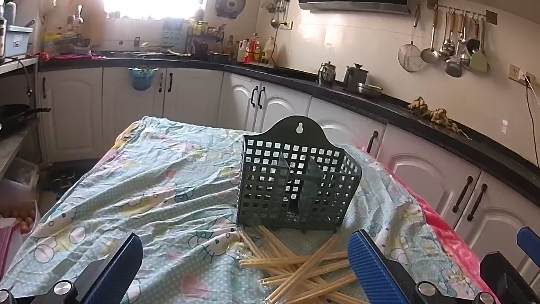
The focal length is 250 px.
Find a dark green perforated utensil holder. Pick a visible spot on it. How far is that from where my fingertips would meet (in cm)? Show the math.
Where the fingertips would meet: pixel (241, 234), depth ≈ 13.1 cm
Dark green perforated utensil holder: pixel (299, 181), depth ≈ 36.9 cm
Ahead = object depth - fingertip depth = 36.9 - 13.1 = 23.8 cm
Right of the fingertips ≈ 8.7 cm
Down from the fingertips ≈ -1.5 cm
Distance = √(ahead² + right² + down²) = √(23.8² + 8.7² + (-1.5)²) = 25.4 cm
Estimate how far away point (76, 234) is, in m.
0.29
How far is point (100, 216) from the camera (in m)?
0.33
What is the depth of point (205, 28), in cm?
190.6
